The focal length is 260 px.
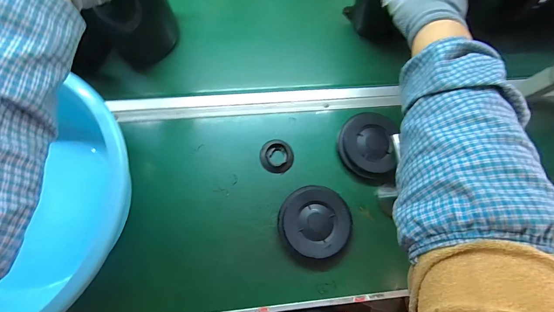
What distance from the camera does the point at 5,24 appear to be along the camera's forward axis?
7.51 inches

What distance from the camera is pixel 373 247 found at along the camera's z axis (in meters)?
0.452

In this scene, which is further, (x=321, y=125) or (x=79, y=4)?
(x=321, y=125)

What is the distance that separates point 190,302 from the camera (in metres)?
0.414

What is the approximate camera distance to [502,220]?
18.7 cm

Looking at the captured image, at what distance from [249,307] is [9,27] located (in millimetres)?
424

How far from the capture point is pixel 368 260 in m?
0.449

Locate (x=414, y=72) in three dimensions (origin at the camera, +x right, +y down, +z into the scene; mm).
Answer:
(159, -96, 305)

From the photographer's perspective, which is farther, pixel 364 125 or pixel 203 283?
pixel 364 125

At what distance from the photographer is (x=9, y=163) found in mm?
179

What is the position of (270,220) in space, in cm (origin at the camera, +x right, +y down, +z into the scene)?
(-1.1, 10.9, 44.5)

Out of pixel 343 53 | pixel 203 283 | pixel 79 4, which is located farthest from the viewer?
pixel 343 53

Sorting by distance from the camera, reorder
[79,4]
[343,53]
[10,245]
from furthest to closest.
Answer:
1. [343,53]
2. [79,4]
3. [10,245]

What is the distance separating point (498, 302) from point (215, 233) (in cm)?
37.5

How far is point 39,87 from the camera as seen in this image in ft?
0.658

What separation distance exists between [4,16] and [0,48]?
2.7 cm

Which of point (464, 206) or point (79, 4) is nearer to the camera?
point (464, 206)

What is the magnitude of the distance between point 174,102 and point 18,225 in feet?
1.130

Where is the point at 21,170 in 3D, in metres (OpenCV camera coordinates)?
(-0.180, 0.010, 0.186)

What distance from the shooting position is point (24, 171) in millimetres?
188

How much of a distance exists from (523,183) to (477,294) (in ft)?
0.303

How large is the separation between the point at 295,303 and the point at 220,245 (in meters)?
0.152

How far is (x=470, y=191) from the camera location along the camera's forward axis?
0.202 meters
